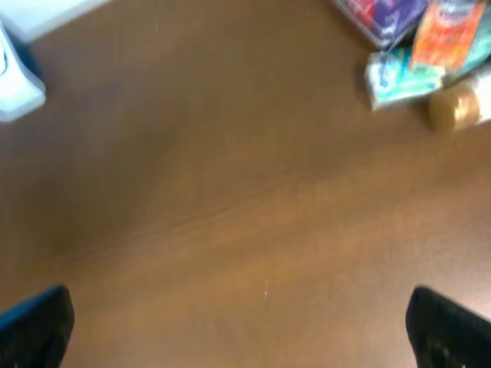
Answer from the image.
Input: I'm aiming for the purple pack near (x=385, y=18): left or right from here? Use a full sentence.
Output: Relative to my fingers, the purple pack near (x=385, y=18) is on my right.
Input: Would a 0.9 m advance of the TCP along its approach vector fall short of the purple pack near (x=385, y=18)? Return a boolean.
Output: false
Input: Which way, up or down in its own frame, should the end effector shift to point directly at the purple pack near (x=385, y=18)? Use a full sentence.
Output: For pointing at the purple pack near (x=385, y=18), the required vertical shift in gripper coordinates is up.
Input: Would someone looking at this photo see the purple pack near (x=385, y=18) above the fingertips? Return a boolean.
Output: True.
